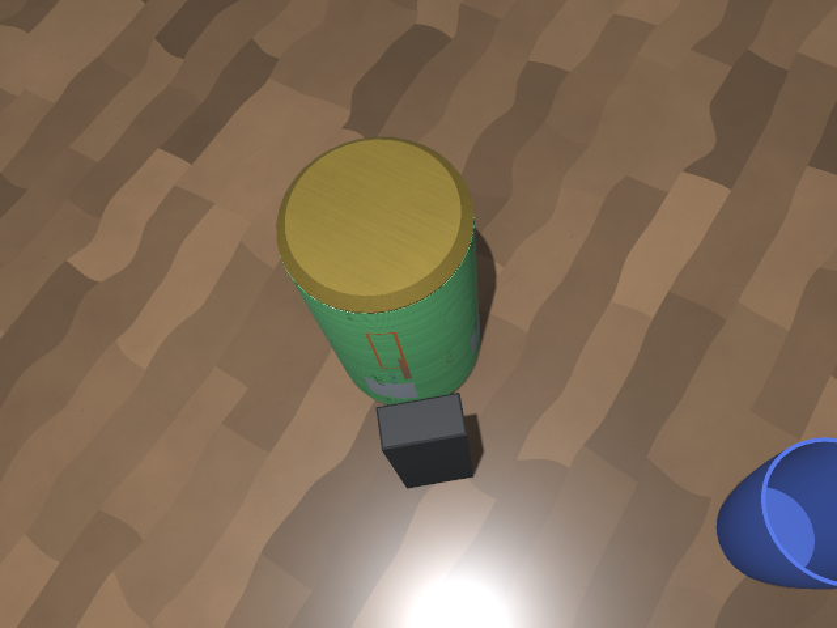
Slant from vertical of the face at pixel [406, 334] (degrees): 0 deg
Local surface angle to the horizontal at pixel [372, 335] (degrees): 90 deg
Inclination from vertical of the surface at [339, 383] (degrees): 90 deg
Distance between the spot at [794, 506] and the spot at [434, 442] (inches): 6.4 inches
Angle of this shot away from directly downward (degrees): 23 deg
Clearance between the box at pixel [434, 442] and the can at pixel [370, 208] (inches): 0.8 inches
